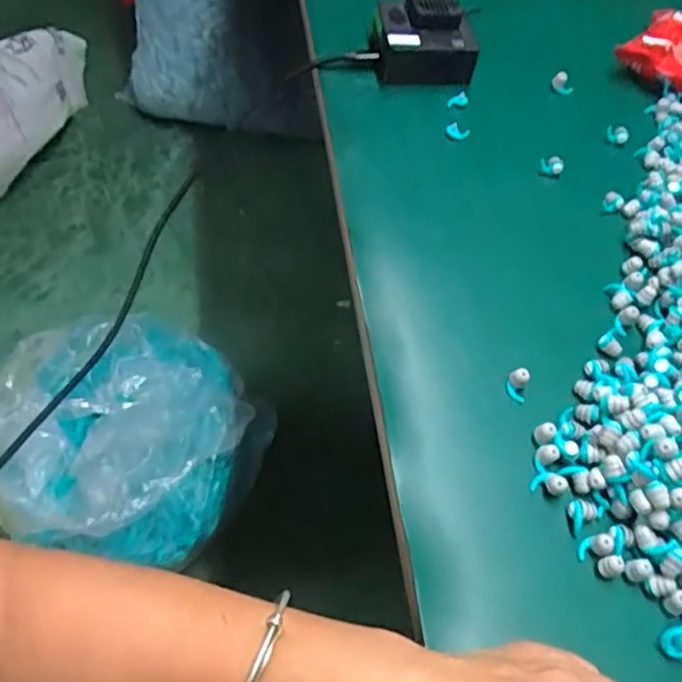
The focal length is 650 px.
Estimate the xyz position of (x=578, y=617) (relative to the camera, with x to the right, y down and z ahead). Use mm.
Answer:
(124, 144, 332)

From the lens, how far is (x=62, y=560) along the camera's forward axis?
0.305 metres

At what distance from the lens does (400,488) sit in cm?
35.1

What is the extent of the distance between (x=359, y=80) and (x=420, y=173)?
0.115m

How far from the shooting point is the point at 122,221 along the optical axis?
1.394 m

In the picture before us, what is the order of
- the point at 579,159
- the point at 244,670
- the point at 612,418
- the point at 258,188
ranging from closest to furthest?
the point at 244,670 < the point at 612,418 < the point at 579,159 < the point at 258,188

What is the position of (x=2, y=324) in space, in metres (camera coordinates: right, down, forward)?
(-0.635, -0.030, 1.232)

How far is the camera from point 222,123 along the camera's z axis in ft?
5.050

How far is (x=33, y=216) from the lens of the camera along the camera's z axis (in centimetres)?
139.0

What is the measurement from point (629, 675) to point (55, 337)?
0.760 m

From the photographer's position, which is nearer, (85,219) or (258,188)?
(85,219)

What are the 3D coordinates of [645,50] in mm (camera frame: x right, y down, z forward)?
(263, -251, 563)

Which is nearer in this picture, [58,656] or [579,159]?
[58,656]

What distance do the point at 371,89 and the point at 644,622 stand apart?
42.9 cm

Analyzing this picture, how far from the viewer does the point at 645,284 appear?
1.450ft

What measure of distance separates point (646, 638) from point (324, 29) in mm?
612

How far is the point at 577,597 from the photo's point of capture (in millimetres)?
336

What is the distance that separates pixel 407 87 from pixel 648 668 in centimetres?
44.4

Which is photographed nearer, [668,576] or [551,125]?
[668,576]

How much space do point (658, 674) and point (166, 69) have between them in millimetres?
1393

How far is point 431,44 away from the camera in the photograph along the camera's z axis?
0.537 m

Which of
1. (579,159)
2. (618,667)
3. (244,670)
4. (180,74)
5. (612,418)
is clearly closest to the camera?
(244,670)

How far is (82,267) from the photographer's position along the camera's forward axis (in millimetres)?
1368
